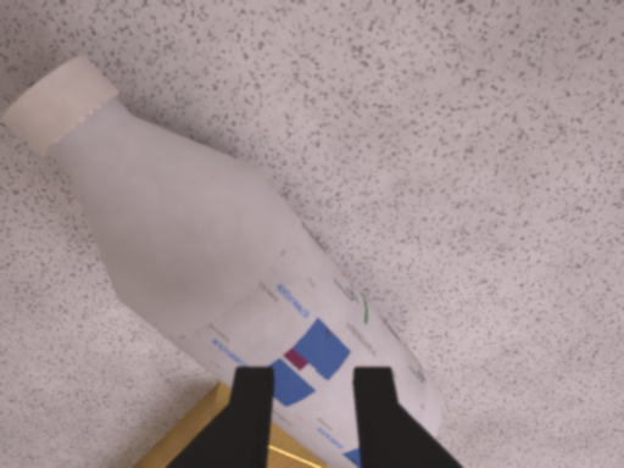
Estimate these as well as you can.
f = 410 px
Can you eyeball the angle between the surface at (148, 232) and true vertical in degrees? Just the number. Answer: 59
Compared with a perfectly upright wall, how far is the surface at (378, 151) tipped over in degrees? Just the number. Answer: 90
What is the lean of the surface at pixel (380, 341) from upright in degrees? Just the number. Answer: 14
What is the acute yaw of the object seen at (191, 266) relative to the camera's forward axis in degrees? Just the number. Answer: 38
